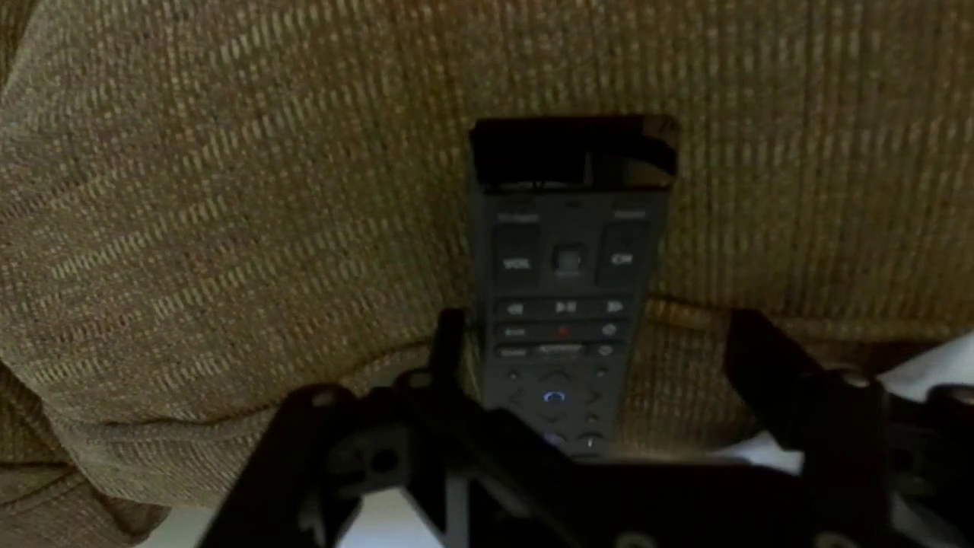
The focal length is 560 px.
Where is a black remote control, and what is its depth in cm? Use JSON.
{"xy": [573, 173], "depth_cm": 12.4}
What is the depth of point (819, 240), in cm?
14.5
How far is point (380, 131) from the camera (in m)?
0.148
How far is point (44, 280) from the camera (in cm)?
18.7
